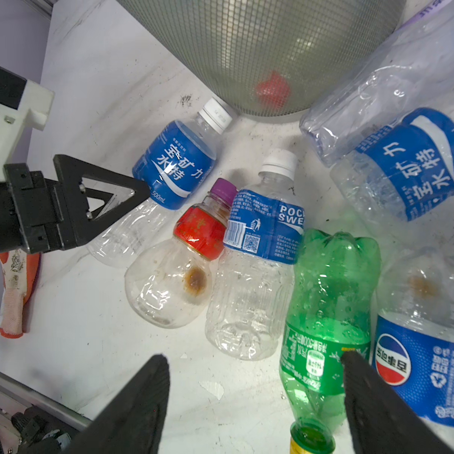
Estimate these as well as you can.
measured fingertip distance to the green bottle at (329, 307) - 0.095m.
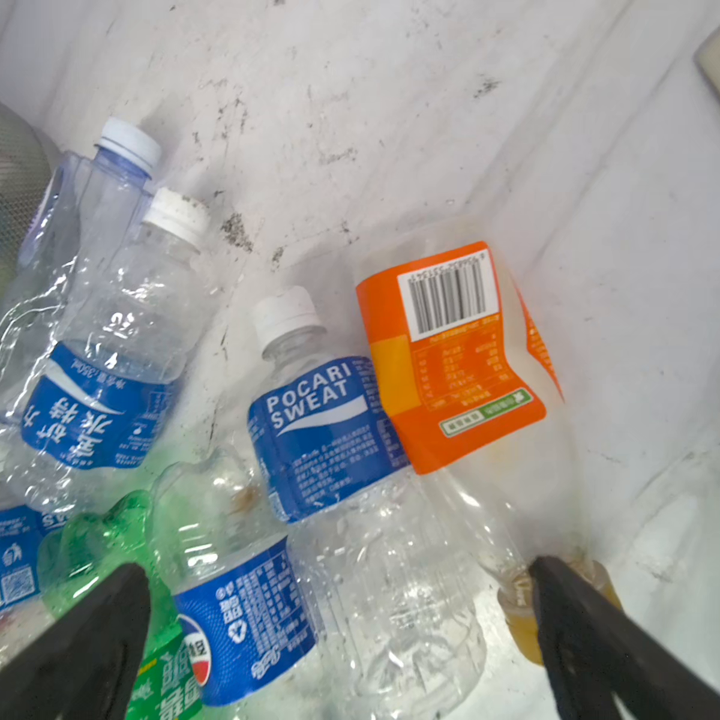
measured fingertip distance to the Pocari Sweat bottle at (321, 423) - 0.062m.
